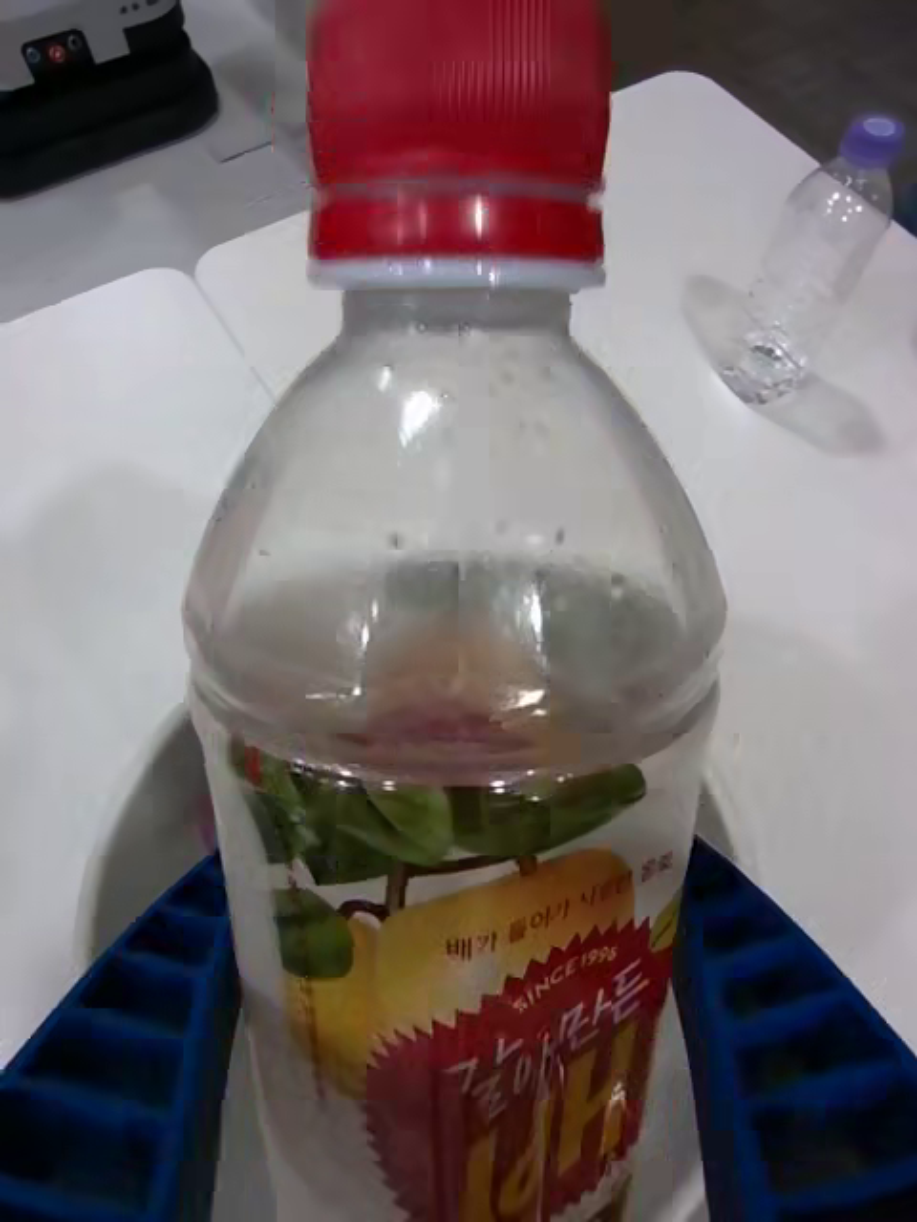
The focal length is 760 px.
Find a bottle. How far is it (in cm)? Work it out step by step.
Pixel: (830, 231)
Endpoints: (774, 237), (857, 280)
Apparent span = √((857 - 774)² + (280 - 237)²) = 93 px
Real span ≈ 6.5 cm
Distance from the camera = focal length × real span / apparent span = 760 × 6.5 / 93 = 53.1 cm
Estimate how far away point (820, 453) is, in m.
0.589
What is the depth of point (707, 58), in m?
1.898
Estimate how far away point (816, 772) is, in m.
0.475
